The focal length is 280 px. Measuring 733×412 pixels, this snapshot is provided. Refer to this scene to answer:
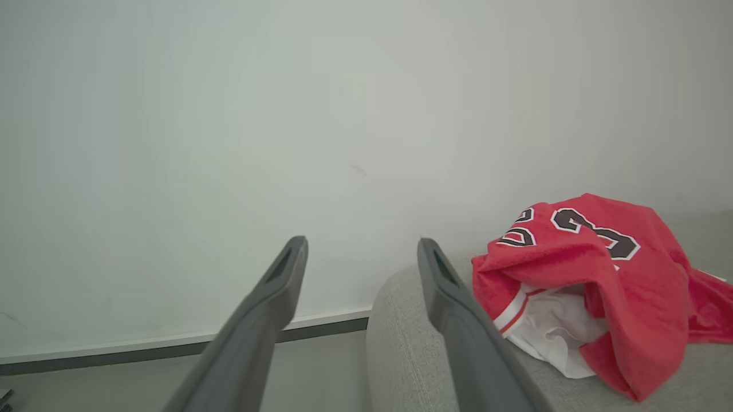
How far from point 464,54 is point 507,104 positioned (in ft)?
0.455

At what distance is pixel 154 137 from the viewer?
49.8 cm

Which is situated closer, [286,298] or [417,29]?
[286,298]

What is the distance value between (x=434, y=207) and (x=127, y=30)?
0.650 m

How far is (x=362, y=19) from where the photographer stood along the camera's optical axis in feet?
1.563

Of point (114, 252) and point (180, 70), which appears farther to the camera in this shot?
point (114, 252)

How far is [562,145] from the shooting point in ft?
2.010

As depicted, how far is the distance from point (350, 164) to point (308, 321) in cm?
40.3

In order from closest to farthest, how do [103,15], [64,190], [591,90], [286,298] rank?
[286,298], [103,15], [64,190], [591,90]

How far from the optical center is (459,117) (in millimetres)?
561

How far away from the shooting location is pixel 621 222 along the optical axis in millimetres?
268

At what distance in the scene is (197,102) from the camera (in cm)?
48.8

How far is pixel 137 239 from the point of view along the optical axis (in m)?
0.559

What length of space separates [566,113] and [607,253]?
52.8 cm

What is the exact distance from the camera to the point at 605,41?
1.765ft

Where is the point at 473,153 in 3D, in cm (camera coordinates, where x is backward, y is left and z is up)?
(-59.4, -23.1, 11.3)

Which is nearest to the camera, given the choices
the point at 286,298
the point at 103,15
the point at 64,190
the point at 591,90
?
the point at 286,298

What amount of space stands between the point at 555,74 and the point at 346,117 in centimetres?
43.4

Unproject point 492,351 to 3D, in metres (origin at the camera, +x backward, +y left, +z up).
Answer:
(-0.062, -0.029, -0.033)

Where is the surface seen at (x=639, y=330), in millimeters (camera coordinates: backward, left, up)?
(-187, -195, -88)

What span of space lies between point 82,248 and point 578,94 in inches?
42.75

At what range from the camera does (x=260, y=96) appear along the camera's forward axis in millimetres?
499

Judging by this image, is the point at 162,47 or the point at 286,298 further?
the point at 162,47
